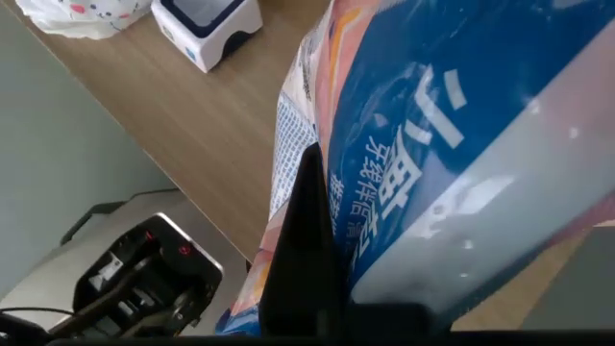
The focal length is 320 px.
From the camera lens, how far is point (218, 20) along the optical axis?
14.77 inches

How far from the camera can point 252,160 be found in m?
0.41

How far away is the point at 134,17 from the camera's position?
1.308 ft

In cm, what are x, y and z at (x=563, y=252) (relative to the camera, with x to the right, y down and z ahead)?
(32.4, 10.1, 39.7)

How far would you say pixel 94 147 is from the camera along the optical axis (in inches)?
42.95

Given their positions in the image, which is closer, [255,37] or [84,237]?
[255,37]

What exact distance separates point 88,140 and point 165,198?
16.10 inches

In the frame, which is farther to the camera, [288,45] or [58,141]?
[58,141]

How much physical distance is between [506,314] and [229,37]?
48.2cm

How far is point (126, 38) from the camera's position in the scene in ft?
1.45

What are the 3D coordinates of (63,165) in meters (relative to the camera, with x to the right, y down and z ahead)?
(-0.828, -0.022, 1.064)

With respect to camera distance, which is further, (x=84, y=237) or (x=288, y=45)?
(x=84, y=237)

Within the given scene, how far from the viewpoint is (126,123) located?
0.41 meters

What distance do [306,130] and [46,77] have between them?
142.0 centimetres

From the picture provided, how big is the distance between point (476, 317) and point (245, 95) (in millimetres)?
398

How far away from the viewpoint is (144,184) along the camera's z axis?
1.04m

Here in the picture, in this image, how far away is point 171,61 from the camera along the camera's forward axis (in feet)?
1.44

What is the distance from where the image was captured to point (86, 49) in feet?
1.42

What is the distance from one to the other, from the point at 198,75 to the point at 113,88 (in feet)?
0.38

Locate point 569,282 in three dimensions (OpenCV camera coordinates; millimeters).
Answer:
(328, 137, 393)

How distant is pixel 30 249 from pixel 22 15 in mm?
880
